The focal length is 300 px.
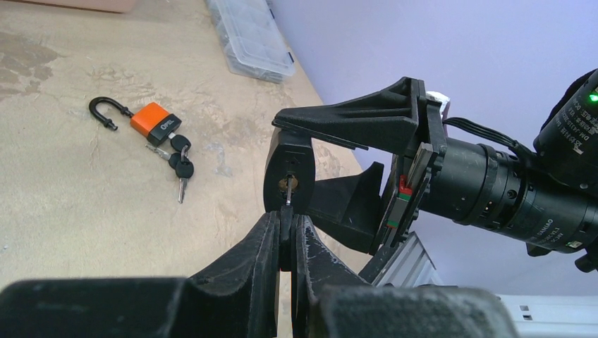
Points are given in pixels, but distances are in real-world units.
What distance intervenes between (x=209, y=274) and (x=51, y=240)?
0.274 meters

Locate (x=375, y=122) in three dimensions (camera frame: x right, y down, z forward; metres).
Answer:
(0.040, -0.027, 0.167)

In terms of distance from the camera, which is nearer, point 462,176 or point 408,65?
point 462,176

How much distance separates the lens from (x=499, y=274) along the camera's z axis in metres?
0.622

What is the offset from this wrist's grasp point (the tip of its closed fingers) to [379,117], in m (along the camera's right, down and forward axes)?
(0.050, -0.054, 0.021)

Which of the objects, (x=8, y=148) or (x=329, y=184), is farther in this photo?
(x=8, y=148)

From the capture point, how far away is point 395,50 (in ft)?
2.077

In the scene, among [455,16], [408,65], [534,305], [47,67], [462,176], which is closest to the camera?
[462,176]

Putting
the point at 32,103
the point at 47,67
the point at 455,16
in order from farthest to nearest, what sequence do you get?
1. the point at 455,16
2. the point at 47,67
3. the point at 32,103

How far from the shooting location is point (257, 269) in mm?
80

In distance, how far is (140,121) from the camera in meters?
0.352

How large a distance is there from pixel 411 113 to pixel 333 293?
0.524 feet

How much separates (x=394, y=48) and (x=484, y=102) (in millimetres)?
210

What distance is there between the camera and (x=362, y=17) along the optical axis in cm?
65.8

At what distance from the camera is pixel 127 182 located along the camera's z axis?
0.328m

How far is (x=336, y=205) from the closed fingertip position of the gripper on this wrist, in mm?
77

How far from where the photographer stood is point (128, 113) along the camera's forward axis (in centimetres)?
35.5

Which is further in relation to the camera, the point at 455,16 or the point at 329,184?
the point at 455,16

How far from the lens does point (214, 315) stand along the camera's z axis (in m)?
0.042

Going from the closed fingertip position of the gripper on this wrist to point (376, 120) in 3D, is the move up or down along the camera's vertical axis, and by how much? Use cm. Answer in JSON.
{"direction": "up", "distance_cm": 5.3}

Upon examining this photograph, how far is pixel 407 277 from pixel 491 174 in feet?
1.581

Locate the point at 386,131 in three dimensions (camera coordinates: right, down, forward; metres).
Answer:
(0.046, -0.022, 0.167)

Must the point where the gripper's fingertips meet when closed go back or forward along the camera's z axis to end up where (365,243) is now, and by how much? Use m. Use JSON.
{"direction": "forward", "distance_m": 0.061}

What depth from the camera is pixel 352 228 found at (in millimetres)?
207

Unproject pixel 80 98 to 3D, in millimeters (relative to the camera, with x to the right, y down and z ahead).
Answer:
(-249, -82, 333)

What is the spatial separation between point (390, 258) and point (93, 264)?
1.675 ft

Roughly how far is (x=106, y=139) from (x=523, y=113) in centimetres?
64.2
